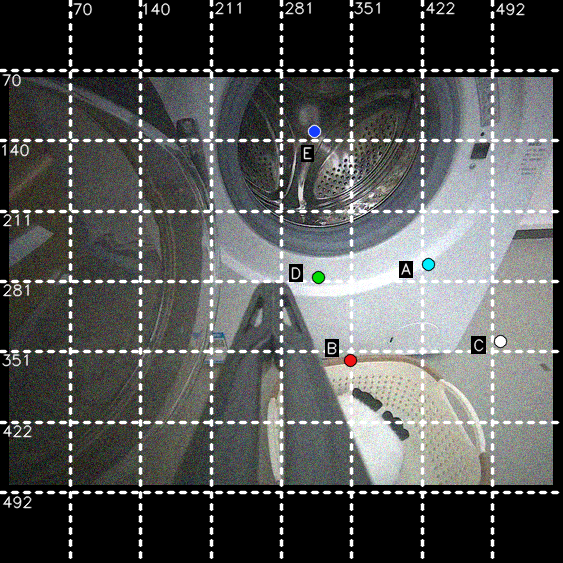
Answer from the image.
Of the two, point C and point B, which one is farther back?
point C

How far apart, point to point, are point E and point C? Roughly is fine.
73 centimetres

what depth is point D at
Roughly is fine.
53 centimetres

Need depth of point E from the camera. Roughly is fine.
71 centimetres

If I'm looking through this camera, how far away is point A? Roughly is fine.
49 centimetres

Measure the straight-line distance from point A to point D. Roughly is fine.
20 centimetres

